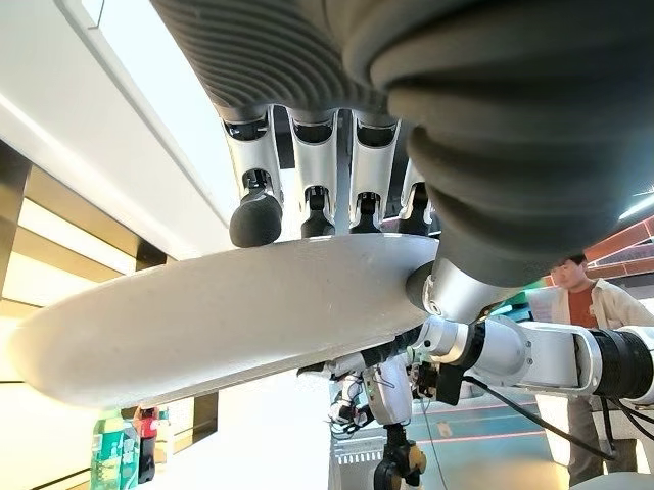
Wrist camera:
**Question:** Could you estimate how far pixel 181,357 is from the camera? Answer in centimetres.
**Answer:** 10.0cm

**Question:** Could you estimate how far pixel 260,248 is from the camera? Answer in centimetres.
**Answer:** 10.6cm

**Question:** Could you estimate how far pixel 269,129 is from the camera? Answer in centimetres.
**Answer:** 12.1cm

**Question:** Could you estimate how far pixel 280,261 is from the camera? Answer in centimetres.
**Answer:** 10.5cm

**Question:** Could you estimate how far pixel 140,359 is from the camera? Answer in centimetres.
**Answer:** 10.1cm

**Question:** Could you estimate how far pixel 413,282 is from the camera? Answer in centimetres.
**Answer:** 11.2cm

